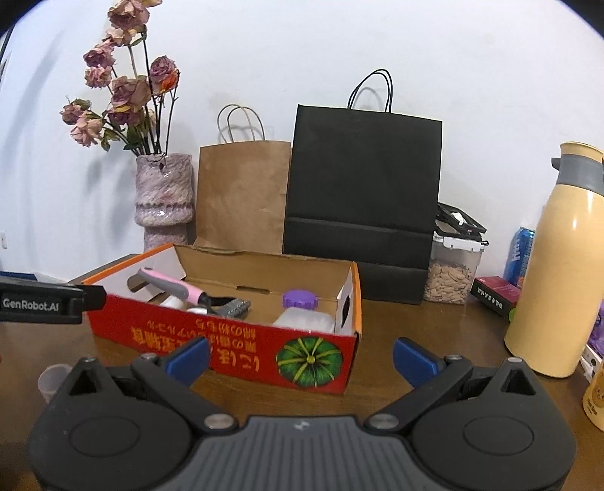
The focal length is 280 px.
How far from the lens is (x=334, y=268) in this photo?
1.444ft

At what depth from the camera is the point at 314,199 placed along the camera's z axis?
45.2 cm

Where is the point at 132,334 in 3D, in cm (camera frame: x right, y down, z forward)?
(-19.0, 6.9, 26.7)

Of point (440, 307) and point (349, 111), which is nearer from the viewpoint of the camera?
point (349, 111)

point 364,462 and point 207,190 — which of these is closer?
point 364,462

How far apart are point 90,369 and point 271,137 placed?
560 mm

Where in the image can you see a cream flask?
(558, 272)

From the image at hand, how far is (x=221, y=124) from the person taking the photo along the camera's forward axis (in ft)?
1.754

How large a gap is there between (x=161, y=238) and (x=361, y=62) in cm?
55.2

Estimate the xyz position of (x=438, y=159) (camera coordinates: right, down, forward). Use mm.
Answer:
(220, -184, 394)

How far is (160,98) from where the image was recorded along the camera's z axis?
39.2 centimetres

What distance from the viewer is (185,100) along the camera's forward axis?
0.525m

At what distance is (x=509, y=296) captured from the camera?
0.431 meters

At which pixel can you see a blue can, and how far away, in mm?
(518,253), 480 mm

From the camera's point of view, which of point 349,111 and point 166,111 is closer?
point 349,111

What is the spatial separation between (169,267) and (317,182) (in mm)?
290

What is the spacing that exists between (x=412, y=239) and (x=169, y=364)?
427 mm

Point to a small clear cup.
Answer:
[51,380]

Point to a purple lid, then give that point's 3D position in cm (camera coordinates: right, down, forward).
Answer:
(300, 299), at (-0.5, 3.9, 41.3)

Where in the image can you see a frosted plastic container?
(305, 321)

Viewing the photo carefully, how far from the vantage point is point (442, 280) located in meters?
0.464

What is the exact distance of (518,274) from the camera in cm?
48.5
